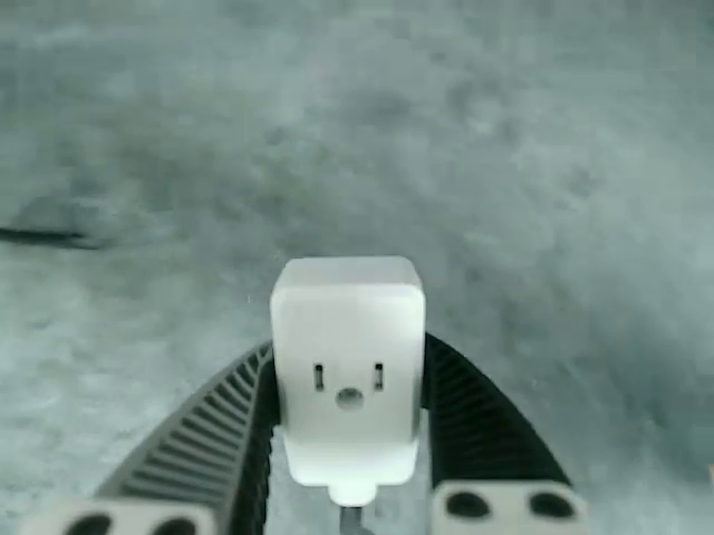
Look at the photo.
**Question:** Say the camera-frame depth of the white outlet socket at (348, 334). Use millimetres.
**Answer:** 104 millimetres.

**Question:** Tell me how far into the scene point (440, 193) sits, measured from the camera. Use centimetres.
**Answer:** 14.3 centimetres.

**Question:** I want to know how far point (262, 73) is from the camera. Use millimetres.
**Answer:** 130 millimetres.

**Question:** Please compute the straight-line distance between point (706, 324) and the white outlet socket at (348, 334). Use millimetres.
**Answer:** 140 millimetres.

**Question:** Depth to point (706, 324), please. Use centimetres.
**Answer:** 17.3 centimetres.

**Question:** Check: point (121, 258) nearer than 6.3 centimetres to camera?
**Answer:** No.

